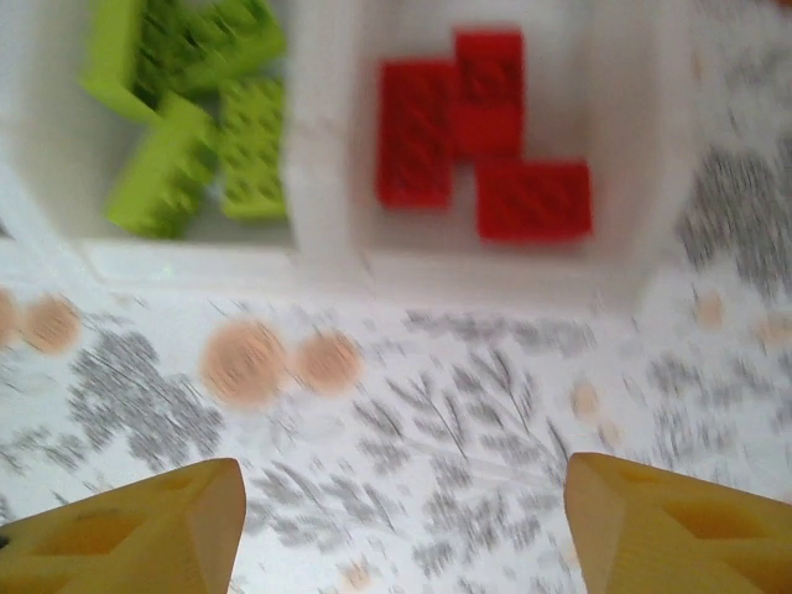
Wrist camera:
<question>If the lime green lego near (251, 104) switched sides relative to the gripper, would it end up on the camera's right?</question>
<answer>yes</answer>
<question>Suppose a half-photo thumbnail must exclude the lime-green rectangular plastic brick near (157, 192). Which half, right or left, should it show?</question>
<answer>right</answer>
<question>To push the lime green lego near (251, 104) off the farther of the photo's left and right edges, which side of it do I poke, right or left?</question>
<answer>left</answer>
